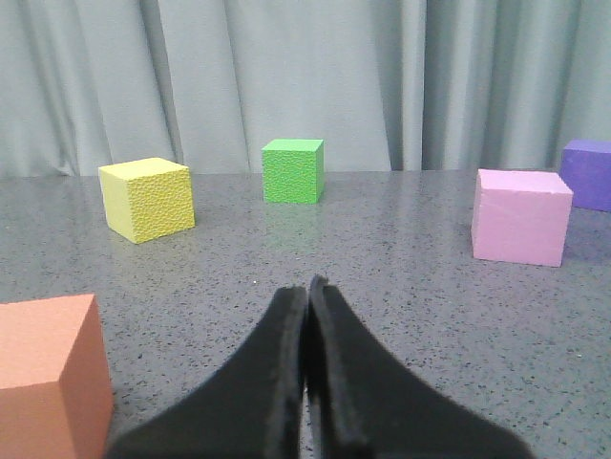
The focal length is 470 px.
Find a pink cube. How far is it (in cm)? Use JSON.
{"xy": [522, 206], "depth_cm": 35.4}
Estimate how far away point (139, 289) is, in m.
0.340
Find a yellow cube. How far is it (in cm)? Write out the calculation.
Position in the image: (147, 195)
Opposite edges: (105, 207), (191, 192)
Size in pixels = sqrt((191 - 105)**2 + (207 - 192)**2) = 87 px
Actual size ~ 8.1 cm
Depth = focal length * actual size / size in pixels = 470 * 8.1 / 87 = 43.8 cm
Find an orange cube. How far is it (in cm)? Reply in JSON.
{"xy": [55, 392], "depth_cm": 15.8}
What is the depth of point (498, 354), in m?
0.263
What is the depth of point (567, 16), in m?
0.604
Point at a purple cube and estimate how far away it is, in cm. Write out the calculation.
Position in the image: (586, 158)
Opposite edges: (585, 140), (585, 207)
Size in pixels = 207 - 140 = 67 px
Actual size ~ 7.4 cm
Depth = focal length * actual size / size in pixels = 470 * 7.4 / 67 = 51.9 cm
